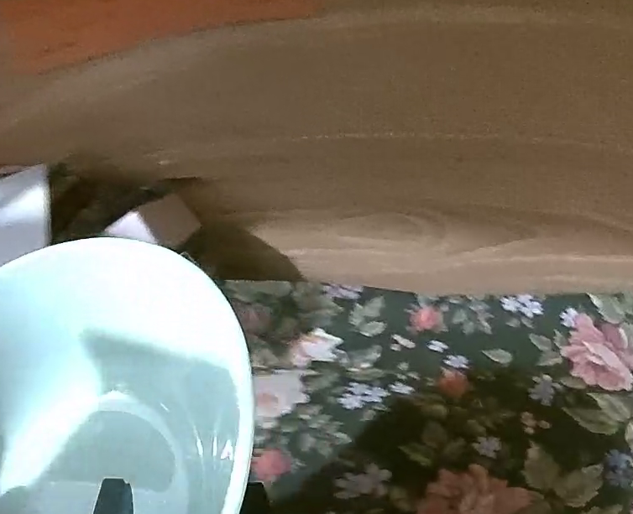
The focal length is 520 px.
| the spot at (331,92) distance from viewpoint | 314 millimetres |
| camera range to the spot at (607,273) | 344 millimetres |
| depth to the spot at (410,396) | 304 millimetres |
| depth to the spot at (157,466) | 144 millimetres |
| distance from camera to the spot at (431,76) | 298 millimetres |
